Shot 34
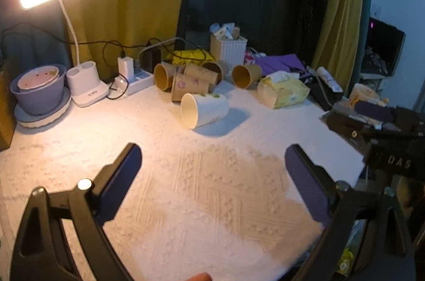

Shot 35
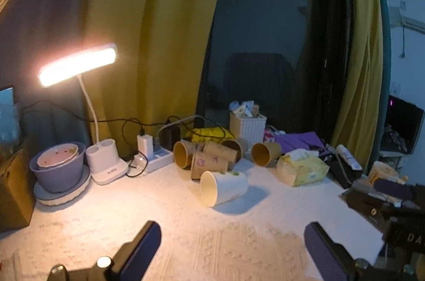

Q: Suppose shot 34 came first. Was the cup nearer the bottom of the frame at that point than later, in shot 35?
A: no
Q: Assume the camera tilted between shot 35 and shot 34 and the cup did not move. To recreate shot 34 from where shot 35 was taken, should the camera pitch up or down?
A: down
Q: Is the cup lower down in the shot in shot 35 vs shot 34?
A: yes
